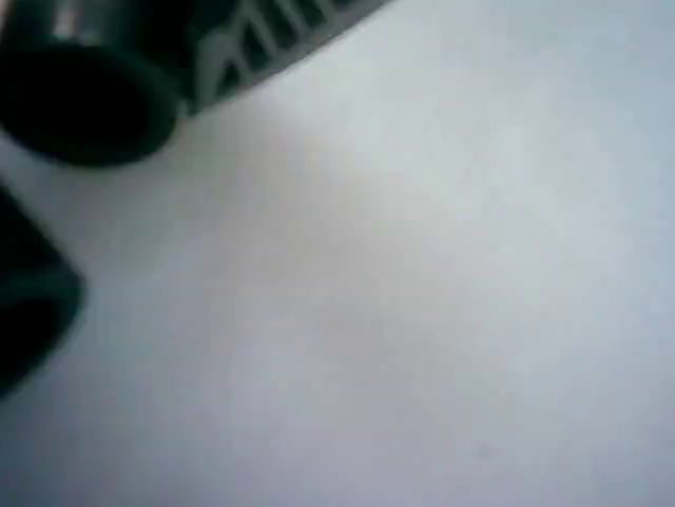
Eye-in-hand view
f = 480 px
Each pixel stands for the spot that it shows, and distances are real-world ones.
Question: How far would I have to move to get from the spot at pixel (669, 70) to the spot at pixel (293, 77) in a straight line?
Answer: I'd say 8.6 cm.

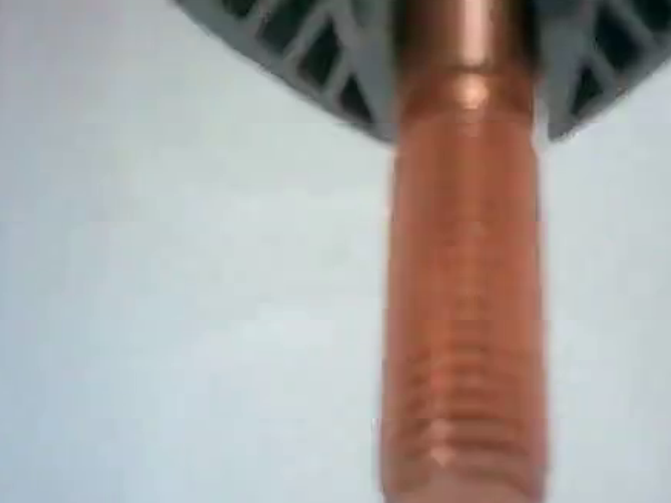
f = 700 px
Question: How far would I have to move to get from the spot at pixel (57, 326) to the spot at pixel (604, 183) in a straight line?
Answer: I'd say 14.8 cm.

